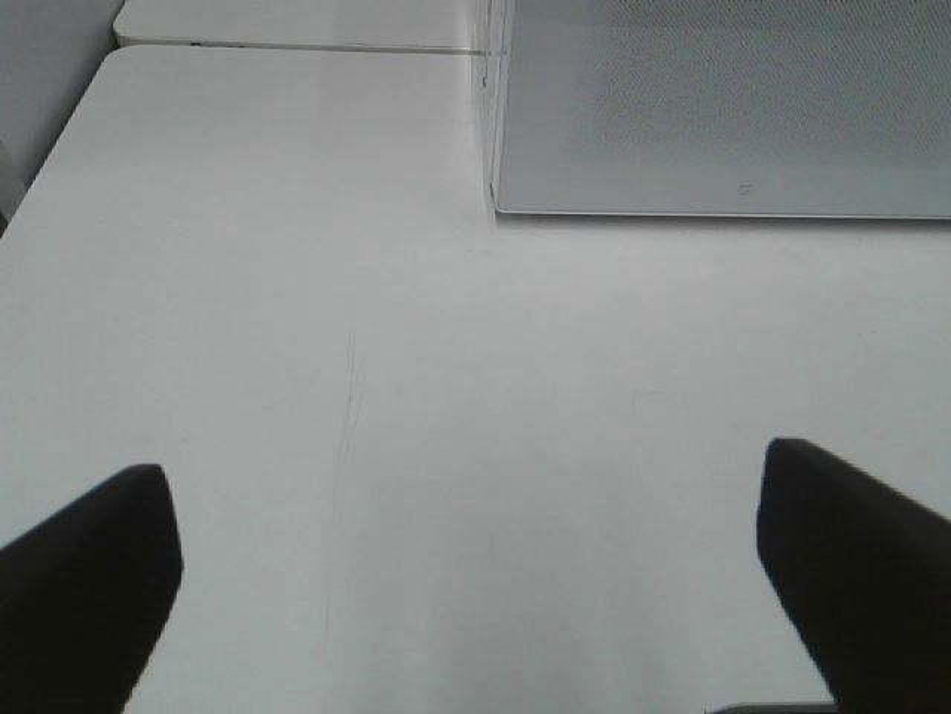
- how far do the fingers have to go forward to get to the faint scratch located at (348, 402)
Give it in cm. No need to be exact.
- The faint scratch located at (348, 402): 31 centimeters.
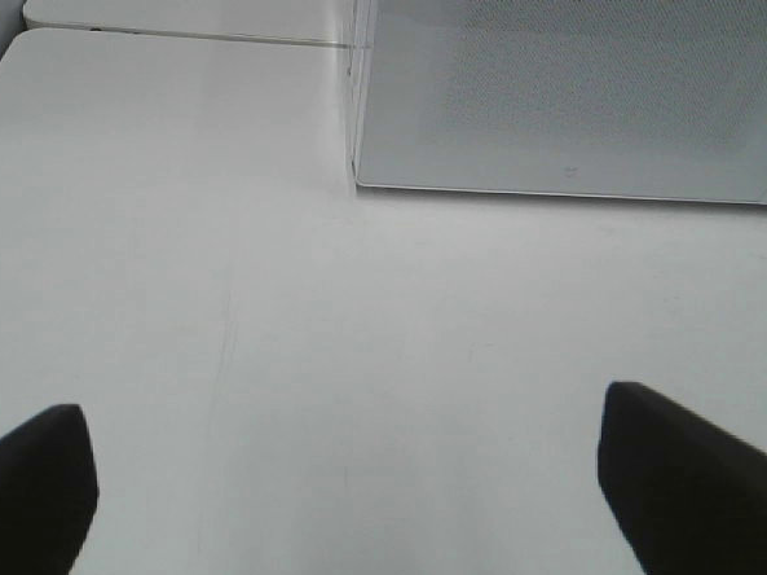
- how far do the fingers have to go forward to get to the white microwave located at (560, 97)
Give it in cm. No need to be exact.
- The white microwave located at (560, 97): 38 centimeters.
